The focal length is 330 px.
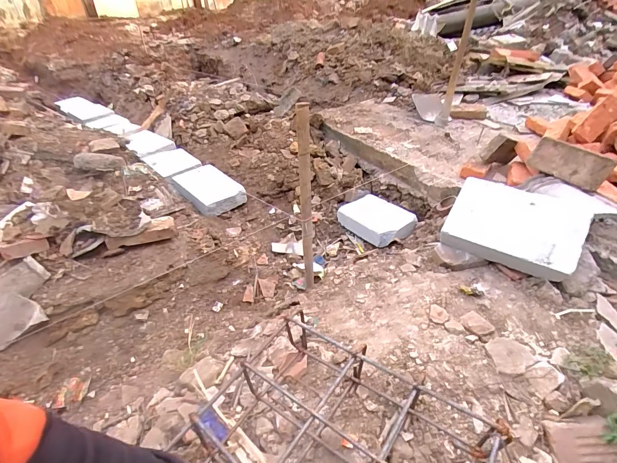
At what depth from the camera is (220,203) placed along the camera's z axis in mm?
1463

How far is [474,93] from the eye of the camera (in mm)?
2143

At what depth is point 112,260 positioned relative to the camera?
107.6cm

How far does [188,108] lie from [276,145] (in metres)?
0.68

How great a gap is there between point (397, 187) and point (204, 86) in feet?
5.26

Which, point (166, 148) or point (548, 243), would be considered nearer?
point (548, 243)

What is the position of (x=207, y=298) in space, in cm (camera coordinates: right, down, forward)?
(-35.6, 23.4, 114.2)

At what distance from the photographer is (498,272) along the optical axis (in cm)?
91.1

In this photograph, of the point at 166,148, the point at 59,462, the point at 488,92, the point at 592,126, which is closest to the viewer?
the point at 59,462

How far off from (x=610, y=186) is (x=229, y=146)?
62.44 inches

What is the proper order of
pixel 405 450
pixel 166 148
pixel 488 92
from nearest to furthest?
pixel 405 450 < pixel 166 148 < pixel 488 92

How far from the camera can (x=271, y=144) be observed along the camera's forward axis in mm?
1750

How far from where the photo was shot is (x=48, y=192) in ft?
4.11

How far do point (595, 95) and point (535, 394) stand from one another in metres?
2.36

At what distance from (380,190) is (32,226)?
4.422ft

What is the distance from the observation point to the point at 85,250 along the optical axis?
1073 mm

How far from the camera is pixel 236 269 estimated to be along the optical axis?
1226 millimetres

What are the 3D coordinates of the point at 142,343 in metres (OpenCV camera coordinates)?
(-0.534, 0.360, 1.043)

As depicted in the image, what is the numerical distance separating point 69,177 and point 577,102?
2.94 meters

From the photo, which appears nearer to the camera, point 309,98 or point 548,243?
point 548,243

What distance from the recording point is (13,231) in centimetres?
107.0

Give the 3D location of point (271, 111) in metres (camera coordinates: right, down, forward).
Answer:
(-0.209, -0.687, 1.864)

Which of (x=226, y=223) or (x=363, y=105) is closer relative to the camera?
(x=226, y=223)
